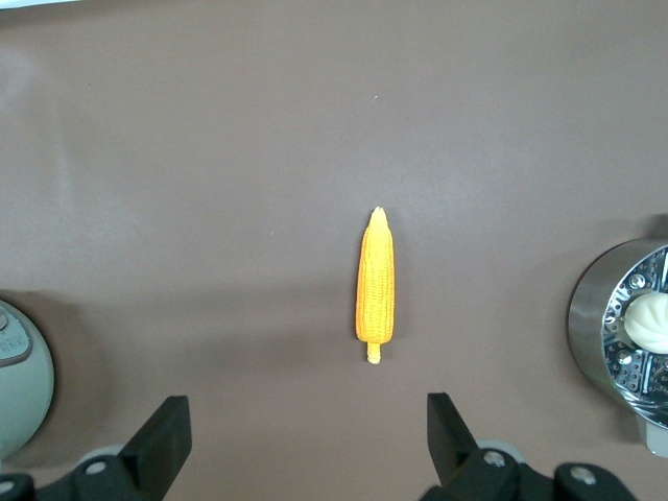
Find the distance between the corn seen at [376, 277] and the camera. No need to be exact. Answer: about 21 inches
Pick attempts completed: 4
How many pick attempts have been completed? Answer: 4 pick attempts have been completed.
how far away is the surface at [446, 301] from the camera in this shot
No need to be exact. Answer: about 22 inches
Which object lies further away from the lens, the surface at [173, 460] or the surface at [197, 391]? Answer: the surface at [197, 391]
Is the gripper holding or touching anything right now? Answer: No, the gripper does not appear to be holding or touching anything.
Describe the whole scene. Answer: A yellow toy-like corn cob lies on a plain grey-brown surface. A pale green rounded object is partly visible at the left edge, and a round metallic object with a white centre is partly visible at the right edge. Two black gripper fingers reach in from the bottom of the view.
